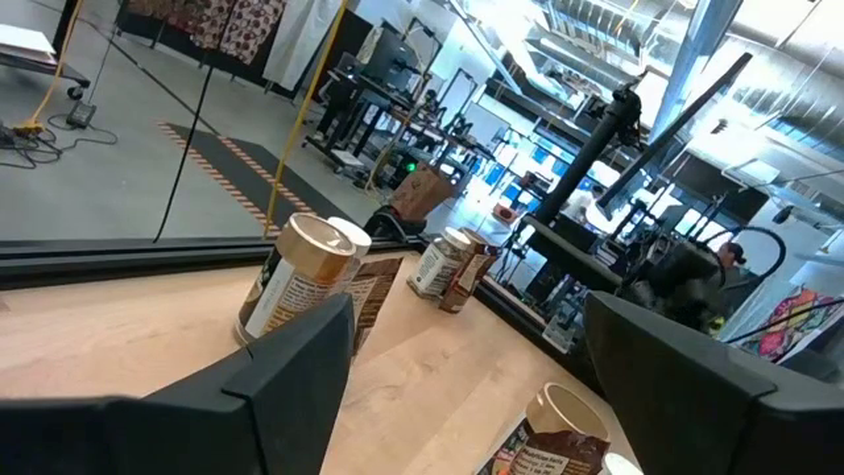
| axial distance tip to the tan-lidded jar at (309,259) | 8in |
| the tan-lidded jar at (309,259) lateral side | left |
